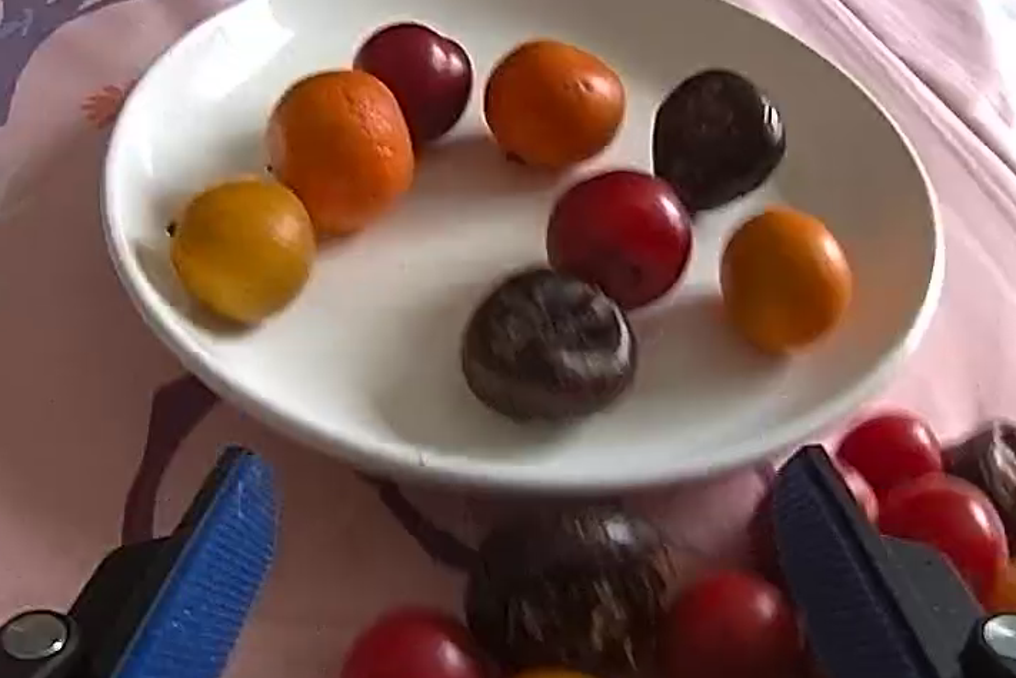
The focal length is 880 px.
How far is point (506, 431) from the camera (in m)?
0.210
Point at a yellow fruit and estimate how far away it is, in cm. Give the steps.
Location: (246, 238)
Edges: (194, 197), (294, 297)
Span in the image = √((294 - 194)² + (297 - 197)²) = 141 px
Physical span ≈ 3.7 cm
Depth = focal length · physical span / span in the image = 880 · 3.7 / 141 = 23.1 cm
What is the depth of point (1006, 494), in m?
0.191
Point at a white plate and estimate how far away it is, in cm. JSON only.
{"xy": [357, 368], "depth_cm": 22.4}
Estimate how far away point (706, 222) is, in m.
0.287
